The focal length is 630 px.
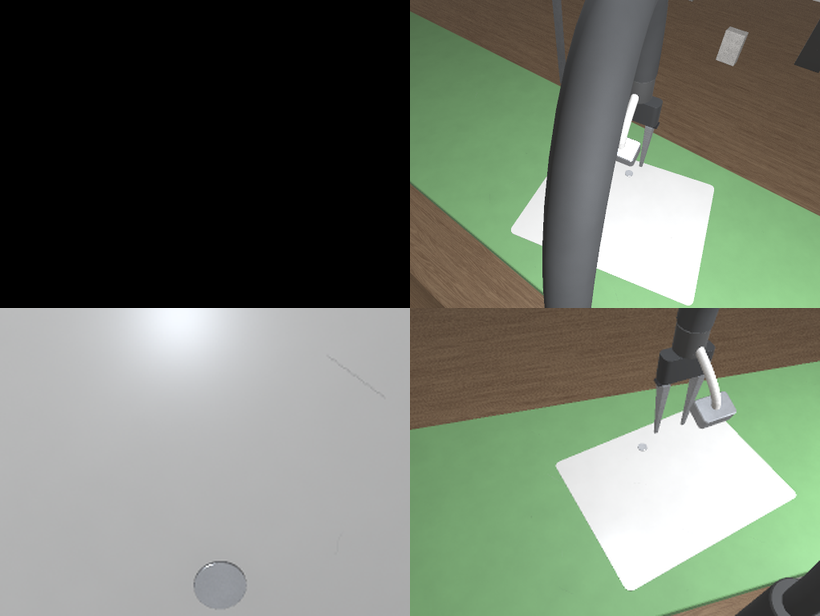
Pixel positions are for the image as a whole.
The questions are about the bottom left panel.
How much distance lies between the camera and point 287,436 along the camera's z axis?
23.6cm

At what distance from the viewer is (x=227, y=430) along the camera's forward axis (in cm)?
23.4

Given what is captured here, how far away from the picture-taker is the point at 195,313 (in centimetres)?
21.8

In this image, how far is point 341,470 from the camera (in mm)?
241

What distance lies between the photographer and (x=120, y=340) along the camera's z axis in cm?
22.0

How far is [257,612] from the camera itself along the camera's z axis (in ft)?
0.85
